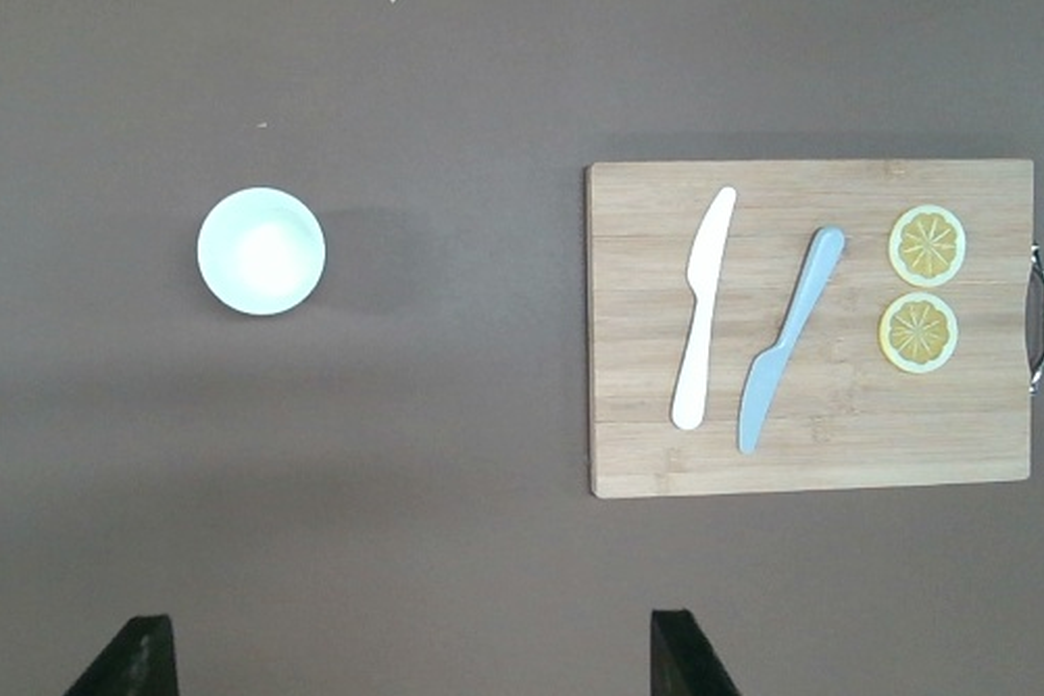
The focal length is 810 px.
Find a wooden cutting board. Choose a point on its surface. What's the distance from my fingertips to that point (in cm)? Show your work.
Where the fingertips would meet: pixel (412, 626), depth ≈ 16.4 cm
Wooden cutting board: pixel (851, 424), depth ≈ 58.3 cm
Forward = object depth − fingertip depth = 58.3 − 16.4 = 41.9 cm
Right of the fingertips ≈ 29.1 cm
Down from the fingertips ≈ 0.7 cm
Total distance = √(forward² + right² + down²) = √(41.9² + 29.1² + 0.7²) = 51.0 cm
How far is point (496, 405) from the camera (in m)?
0.58
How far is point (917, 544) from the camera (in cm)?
60.1
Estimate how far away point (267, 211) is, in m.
0.50
